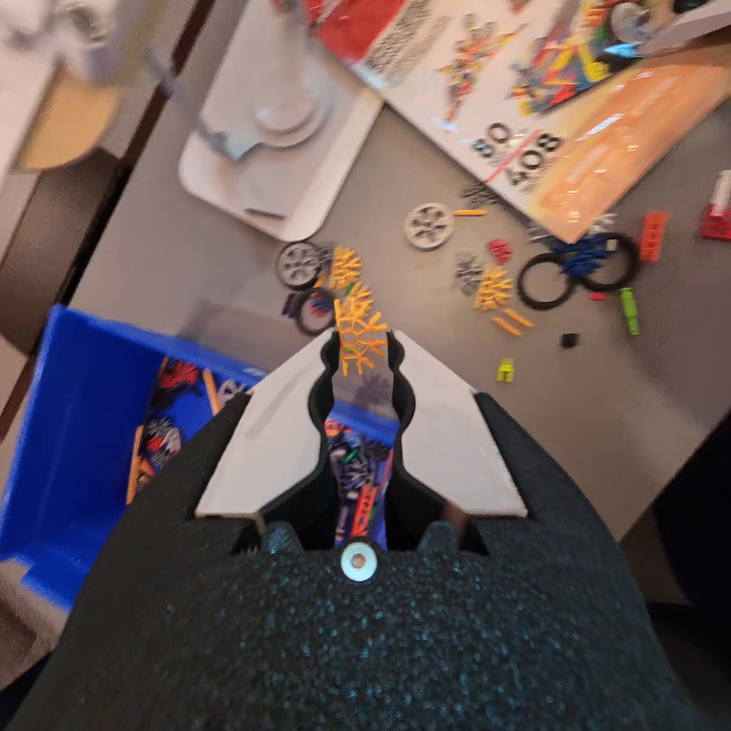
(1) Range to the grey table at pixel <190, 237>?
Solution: 31.9 cm.
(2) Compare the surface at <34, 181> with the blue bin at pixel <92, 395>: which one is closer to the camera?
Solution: The blue bin at pixel <92, 395>.
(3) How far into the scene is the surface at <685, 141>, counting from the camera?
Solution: 23.3 cm.
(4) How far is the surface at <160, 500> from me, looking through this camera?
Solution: 6.5 cm.
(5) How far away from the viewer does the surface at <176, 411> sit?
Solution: 32.3 cm.
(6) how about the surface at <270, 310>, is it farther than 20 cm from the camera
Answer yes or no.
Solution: Yes.
